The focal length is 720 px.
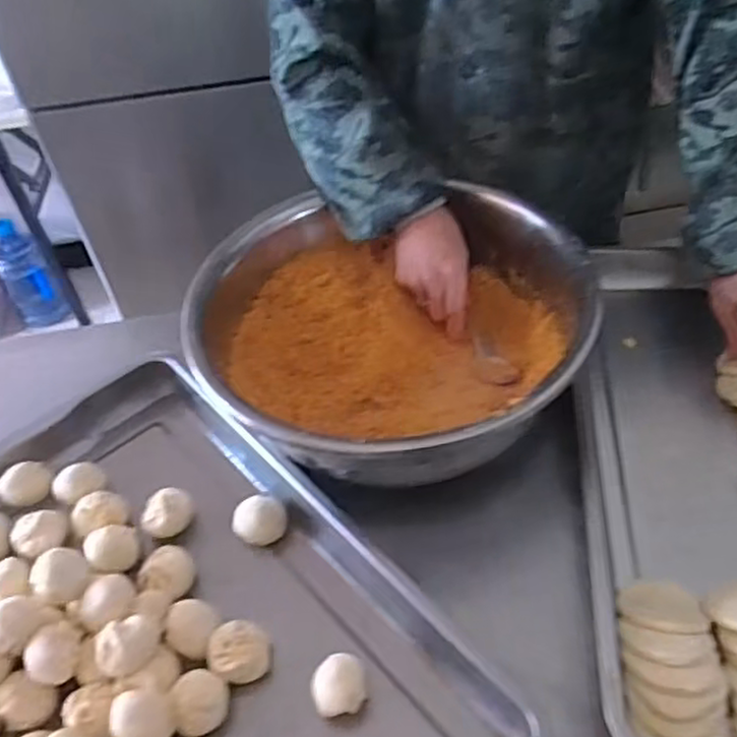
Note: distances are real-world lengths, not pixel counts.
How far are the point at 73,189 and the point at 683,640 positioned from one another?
209.9 cm

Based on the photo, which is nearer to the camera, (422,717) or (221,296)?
(422,717)

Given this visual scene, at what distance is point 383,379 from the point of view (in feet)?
2.605

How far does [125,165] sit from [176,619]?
5.867ft

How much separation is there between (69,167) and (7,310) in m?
0.453

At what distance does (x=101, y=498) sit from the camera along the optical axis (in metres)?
0.711

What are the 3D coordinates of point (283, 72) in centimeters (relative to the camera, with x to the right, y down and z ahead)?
(-9.5, -32.9, 80.3)

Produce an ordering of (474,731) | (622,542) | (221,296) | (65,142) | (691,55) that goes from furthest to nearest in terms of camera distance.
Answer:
(65,142) > (221,296) > (691,55) > (622,542) > (474,731)

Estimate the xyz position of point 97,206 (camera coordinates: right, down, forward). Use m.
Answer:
(-0.816, -0.487, 2.183)

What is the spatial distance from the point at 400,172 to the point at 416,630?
476 millimetres

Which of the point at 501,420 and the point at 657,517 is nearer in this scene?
the point at 501,420

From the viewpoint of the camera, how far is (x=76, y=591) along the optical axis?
0.643 m

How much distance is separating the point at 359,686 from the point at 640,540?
0.288 m

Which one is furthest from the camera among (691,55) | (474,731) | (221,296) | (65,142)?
(65,142)

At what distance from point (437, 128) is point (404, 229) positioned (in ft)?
0.411

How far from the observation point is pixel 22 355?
98.1 centimetres

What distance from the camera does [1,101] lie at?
1.655 m

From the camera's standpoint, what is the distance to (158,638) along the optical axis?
60.8 cm

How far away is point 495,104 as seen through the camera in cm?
81.0

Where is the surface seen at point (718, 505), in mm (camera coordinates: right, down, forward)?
(332, 130, 677)

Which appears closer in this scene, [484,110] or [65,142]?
[484,110]

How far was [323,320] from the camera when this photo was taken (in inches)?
32.48

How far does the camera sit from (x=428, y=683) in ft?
1.963
